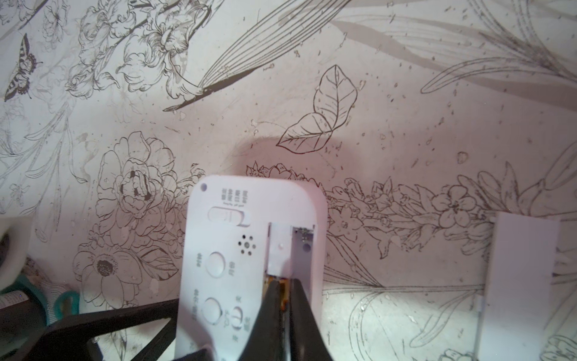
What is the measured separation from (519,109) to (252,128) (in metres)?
0.160

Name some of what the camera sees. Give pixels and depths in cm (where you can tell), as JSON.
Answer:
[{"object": "battery", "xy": [283, 295]}, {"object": "contacts", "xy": [303, 232], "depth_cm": 10.1}, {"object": "table", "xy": [374, 94], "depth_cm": 13.3}, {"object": "buttons", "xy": [216, 263], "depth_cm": 10.8}]

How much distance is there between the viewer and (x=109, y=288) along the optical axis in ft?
0.651

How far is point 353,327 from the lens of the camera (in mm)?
129

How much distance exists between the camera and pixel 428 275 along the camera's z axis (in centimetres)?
11.8

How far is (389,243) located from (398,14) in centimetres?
13.6

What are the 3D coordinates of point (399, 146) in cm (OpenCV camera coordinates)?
(7.3, -1.8, 12.6)

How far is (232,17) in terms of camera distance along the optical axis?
171mm

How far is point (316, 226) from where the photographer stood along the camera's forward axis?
9.9 centimetres

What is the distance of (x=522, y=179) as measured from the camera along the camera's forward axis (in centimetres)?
10.7

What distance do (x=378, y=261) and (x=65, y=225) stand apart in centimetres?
31.7

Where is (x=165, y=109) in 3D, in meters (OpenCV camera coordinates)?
(-0.110, -0.059, 0.188)

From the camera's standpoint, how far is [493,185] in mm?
111

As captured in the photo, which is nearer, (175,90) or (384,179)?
(384,179)

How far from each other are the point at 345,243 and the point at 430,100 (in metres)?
0.097

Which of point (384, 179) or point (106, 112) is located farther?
point (106, 112)

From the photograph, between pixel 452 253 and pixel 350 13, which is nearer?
pixel 452 253

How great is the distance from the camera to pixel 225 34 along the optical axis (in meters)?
0.172
